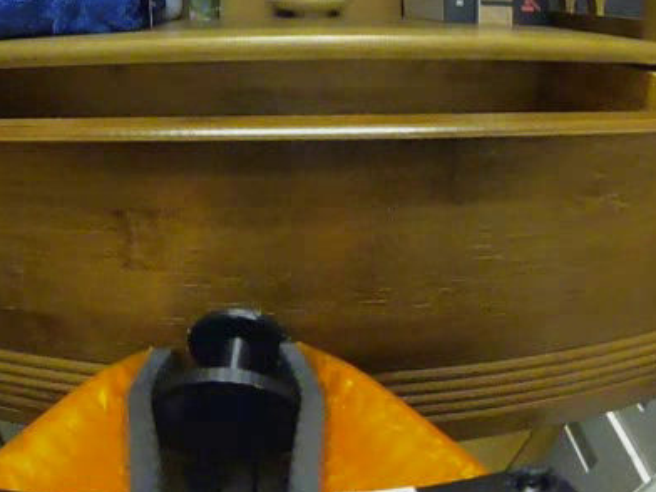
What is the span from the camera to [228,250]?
0.136m

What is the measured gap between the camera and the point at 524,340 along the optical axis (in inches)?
6.38

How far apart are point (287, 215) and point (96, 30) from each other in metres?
0.309

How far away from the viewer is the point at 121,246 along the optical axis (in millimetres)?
134

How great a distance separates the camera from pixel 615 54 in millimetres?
298

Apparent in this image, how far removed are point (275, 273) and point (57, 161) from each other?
0.064 meters

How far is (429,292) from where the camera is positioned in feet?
0.486

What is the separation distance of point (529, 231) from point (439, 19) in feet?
1.340

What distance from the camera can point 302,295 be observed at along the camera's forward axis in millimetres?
145

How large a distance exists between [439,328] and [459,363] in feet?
0.063

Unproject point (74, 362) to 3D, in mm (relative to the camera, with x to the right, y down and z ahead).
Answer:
(-75, 45, 154)

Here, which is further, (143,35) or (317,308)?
(143,35)

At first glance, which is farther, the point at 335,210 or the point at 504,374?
the point at 504,374

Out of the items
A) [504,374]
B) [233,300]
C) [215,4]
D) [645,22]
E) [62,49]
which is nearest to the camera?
[233,300]

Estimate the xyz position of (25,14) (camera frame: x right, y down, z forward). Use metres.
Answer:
(-0.214, -0.184, 0.314)

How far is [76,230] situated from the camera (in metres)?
0.131

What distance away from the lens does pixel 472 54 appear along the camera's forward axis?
290mm
